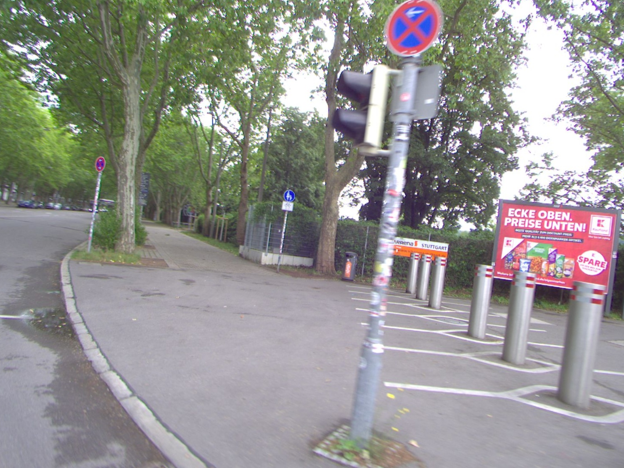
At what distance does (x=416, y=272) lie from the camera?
13.3 meters

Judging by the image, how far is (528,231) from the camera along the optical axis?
14.0m

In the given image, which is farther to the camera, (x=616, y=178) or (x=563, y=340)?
(x=616, y=178)

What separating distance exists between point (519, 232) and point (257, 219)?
11043 millimetres

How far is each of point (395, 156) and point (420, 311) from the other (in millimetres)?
7111

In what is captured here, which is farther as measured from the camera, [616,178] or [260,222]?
[616,178]

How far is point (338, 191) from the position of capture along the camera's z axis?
16306 mm

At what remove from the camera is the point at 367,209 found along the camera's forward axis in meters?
34.6

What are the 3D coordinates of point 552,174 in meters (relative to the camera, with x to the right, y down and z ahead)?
(19.52, -4.67, 32.53)

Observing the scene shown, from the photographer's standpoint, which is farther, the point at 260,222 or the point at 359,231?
the point at 260,222

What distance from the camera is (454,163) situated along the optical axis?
23211 mm

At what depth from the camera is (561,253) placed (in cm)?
1358

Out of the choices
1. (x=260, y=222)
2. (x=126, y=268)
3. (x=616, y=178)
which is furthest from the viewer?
(x=616, y=178)

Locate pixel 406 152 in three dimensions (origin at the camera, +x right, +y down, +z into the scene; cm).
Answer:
(70, -58, 302)

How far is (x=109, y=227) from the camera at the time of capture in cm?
1301

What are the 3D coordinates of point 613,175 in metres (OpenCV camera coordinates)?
(26.76, -4.98, 35.16)

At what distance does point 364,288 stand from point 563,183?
2807cm

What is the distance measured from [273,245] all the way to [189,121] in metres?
8.92

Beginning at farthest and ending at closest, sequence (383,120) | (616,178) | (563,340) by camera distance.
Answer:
(616,178) → (563,340) → (383,120)

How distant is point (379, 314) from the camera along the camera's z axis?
853 cm

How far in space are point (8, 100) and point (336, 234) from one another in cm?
4780

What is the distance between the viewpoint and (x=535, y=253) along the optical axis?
13865 millimetres

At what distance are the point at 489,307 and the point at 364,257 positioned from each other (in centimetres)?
954
